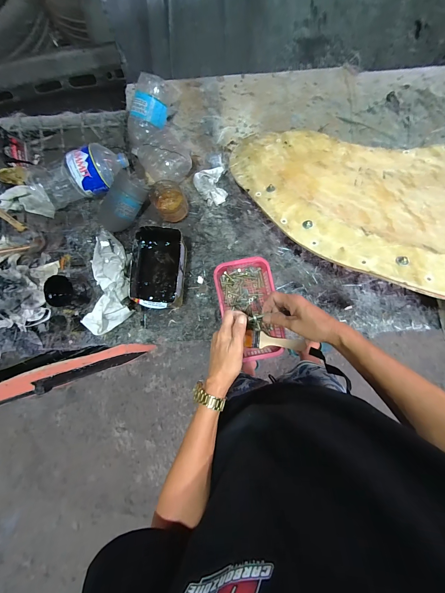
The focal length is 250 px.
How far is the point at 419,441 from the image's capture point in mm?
281

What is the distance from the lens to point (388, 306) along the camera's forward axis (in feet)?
2.011

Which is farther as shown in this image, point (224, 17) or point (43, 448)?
point (43, 448)

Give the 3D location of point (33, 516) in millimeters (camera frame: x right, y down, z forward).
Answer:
(-1039, 1212, 1374)

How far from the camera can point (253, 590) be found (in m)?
0.188

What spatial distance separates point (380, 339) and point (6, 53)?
9.095 feet

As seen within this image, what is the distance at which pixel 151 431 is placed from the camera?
1382 mm

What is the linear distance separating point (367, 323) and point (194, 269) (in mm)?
449

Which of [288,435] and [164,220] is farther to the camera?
[164,220]

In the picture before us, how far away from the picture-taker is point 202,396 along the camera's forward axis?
0.403 m

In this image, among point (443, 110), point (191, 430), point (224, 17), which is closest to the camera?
point (191, 430)

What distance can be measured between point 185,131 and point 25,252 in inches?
20.86

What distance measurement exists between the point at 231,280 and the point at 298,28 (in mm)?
1153

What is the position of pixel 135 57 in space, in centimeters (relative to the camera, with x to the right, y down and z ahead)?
(-32.5, -89.2, 93.0)

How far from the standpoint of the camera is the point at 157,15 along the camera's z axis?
897 millimetres

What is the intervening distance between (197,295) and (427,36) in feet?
5.133

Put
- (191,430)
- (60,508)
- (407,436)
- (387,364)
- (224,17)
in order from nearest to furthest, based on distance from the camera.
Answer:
(407,436)
(387,364)
(191,430)
(224,17)
(60,508)

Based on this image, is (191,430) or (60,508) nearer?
(191,430)

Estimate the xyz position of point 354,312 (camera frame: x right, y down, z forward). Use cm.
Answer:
(32.1, 3.9, 60.6)

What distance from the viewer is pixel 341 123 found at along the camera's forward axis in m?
0.640

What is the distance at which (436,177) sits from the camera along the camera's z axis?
1.583 feet

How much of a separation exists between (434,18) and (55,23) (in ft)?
6.408

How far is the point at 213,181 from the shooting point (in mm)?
628
